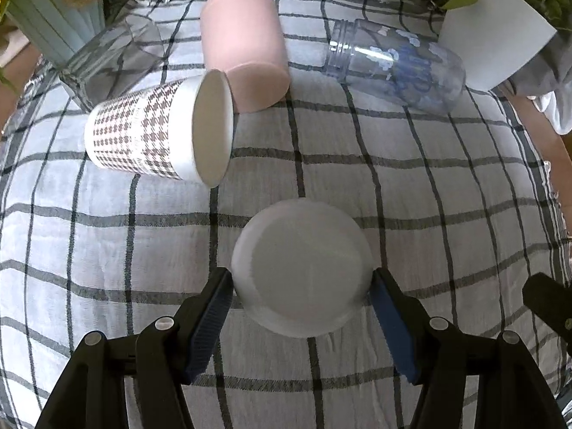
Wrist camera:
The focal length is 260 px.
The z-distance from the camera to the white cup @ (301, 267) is 9.9 centimetres.
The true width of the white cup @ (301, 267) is 5.8 centimetres.
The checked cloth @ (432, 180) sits 20.5 centimetres from the camera.
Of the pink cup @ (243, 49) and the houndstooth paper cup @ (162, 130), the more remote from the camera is the pink cup.
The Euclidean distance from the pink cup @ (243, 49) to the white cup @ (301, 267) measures 14.7 centimetres.
